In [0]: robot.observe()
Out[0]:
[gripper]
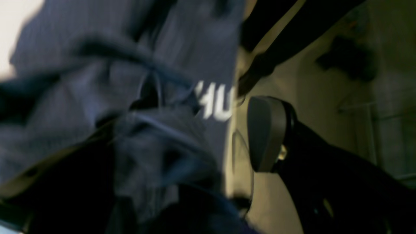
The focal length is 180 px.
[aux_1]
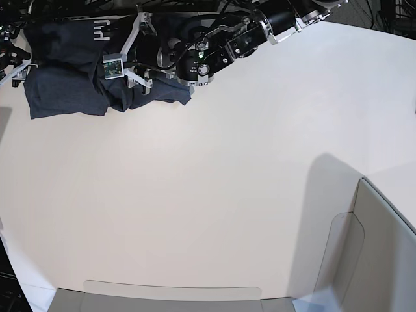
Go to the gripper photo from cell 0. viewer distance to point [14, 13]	0.16 m.
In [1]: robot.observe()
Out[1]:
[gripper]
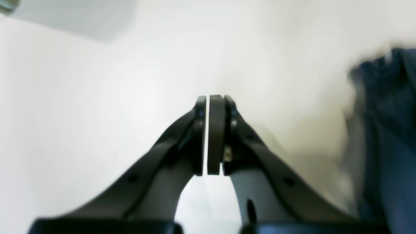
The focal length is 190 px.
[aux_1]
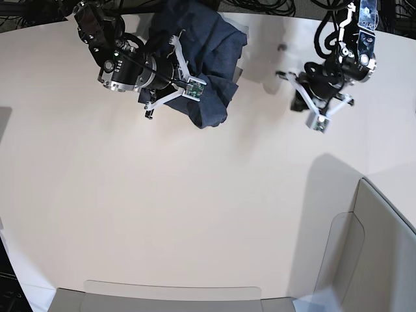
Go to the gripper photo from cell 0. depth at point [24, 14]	0.16 m.
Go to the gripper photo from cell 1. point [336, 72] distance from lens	0.17 m.
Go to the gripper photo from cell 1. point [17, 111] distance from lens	0.18 m.
